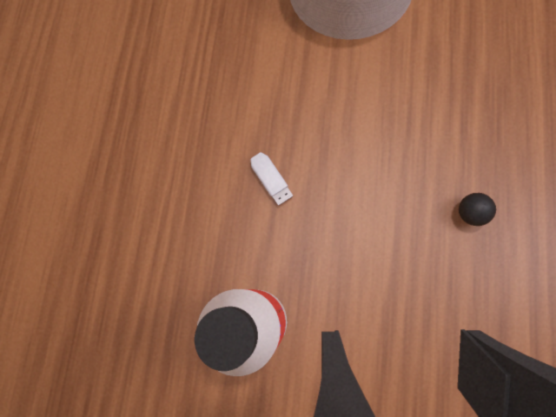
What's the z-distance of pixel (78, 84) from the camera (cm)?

roughly 35.5 cm

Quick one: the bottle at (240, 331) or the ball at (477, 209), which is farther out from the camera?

the ball

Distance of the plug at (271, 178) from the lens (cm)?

roughly 31.2 cm

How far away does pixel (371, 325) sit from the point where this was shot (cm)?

roughly 29.0 cm

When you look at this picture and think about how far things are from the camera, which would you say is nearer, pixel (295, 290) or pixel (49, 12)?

pixel (295, 290)

